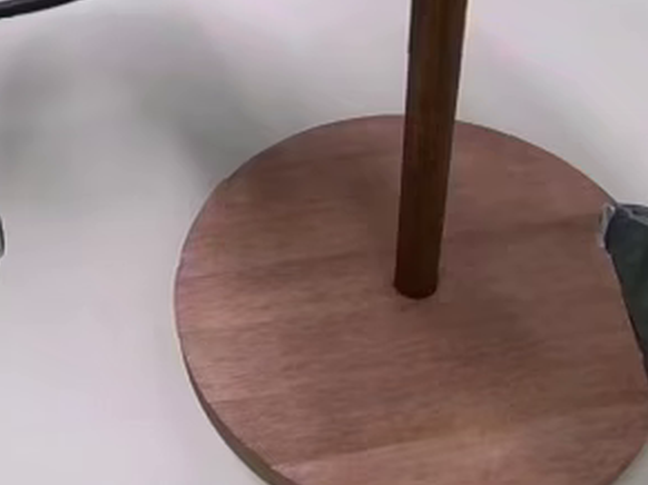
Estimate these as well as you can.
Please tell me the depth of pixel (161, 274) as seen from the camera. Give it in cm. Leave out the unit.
27.1

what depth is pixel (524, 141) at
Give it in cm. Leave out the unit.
31.4

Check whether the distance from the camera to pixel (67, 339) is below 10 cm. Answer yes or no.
no

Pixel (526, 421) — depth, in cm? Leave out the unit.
23.9

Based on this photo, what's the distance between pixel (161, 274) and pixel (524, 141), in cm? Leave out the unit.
13.5

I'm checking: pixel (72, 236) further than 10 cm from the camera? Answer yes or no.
yes

